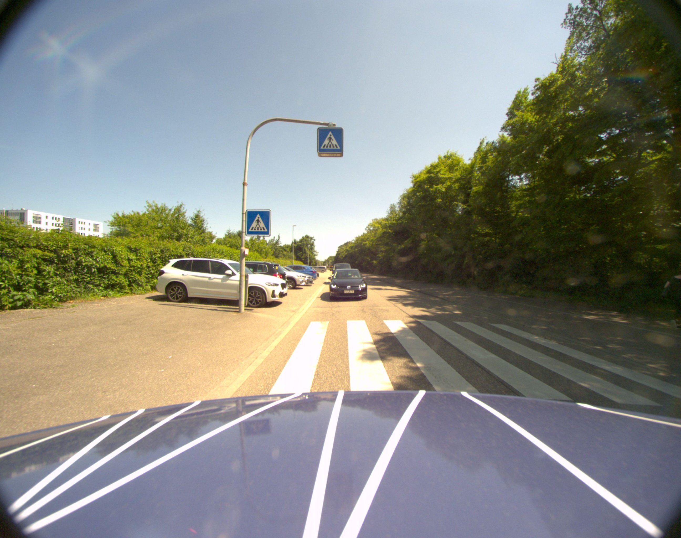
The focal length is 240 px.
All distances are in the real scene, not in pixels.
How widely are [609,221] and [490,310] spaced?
5.91m

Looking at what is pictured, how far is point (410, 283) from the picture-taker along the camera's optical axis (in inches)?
1011

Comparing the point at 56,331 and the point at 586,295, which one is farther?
the point at 586,295

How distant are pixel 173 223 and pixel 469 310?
17154 millimetres

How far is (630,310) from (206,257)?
20.2 metres

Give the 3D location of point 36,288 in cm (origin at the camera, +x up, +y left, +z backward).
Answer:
(-46, 834, -654)

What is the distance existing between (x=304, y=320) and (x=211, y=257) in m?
10.7

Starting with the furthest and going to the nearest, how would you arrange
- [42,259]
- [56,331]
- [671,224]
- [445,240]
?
[445,240], [671,224], [42,259], [56,331]

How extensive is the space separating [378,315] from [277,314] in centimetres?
341

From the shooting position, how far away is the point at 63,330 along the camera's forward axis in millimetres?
5227

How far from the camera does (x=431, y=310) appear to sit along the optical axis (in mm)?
9410

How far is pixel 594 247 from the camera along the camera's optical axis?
11465 mm

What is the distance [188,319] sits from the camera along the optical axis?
684cm

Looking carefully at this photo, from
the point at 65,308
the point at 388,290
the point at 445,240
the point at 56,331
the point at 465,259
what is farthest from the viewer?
the point at 445,240

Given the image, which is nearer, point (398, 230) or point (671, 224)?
point (671, 224)

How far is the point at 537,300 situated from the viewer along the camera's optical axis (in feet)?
38.6

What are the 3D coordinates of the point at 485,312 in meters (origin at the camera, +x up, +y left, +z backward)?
(-1.61, -5.64, -9.40)

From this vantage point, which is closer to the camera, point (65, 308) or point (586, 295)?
point (65, 308)

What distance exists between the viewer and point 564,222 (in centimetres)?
1199

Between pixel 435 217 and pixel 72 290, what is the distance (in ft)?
78.7

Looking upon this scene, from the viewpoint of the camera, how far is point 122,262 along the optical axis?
8843 mm

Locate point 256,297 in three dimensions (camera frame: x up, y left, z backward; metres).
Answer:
(-0.99, 3.24, -9.09)

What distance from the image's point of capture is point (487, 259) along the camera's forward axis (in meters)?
17.1
